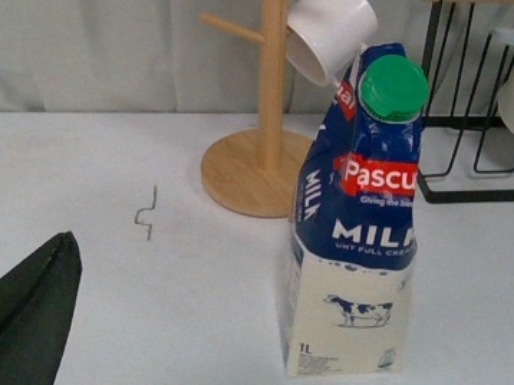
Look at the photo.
When handing tools across in bottom-to-top image order, which of the wooden mug tree at pixel (x=249, y=170) or the green cap at pixel (x=392, y=86) passes over last?
the green cap
Suppose the image is rotated 180 degrees. Which of the wooden mug tree at pixel (x=249, y=170) or the green cap at pixel (x=392, y=86) would end up nearer the top edge?
the wooden mug tree
If a pointer landed on the wooden mug tree at pixel (x=249, y=170) when it was meant for the green cap at pixel (x=392, y=86), which direction would correct it, left or right?
right
With fake shallow focus locked on the nearest part of the scene, which of the wooden mug tree at pixel (x=249, y=170) or the green cap at pixel (x=392, y=86) would look crisper?
the green cap
Hooking the green cap at pixel (x=392, y=86) and towing it rightward across the picture would take it which way, away from the centre or toward the centre?
away from the centre
